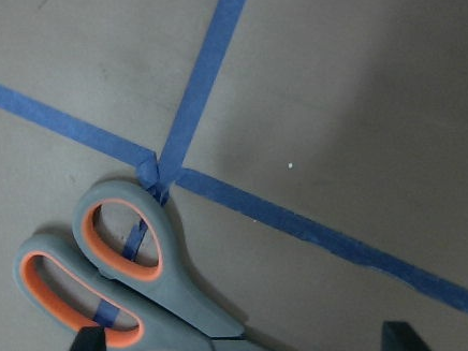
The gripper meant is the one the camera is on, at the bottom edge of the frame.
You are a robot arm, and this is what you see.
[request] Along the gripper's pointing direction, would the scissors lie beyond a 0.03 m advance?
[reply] Yes
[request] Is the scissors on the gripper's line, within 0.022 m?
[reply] No
